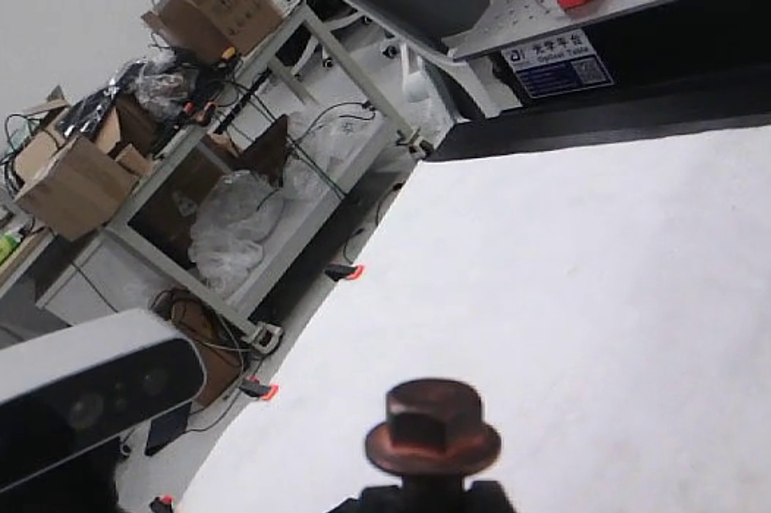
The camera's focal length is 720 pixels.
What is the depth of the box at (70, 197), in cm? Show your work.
Real size ≈ 24.3 cm
Opposite edges: (50, 225), (103, 153)
Size in the image = √((103 - 50)² + (225 - 153)²) = 89 px
Depth = focal length × real size / size in the image = 720 × 24.3 / 89 = 196.6 cm
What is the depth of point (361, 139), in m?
2.571
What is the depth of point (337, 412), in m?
0.620
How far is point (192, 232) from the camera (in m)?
2.500
